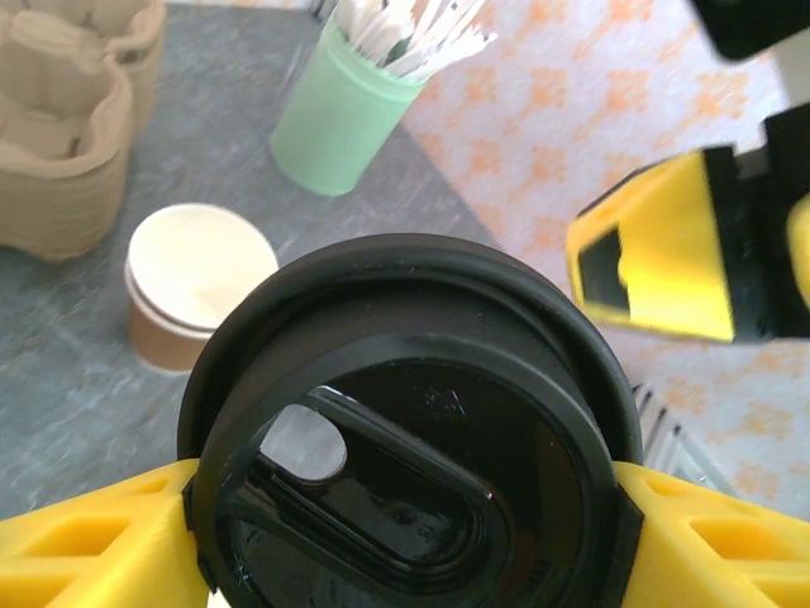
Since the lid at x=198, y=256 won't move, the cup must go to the left in the image to meet it.
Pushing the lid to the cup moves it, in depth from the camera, farther
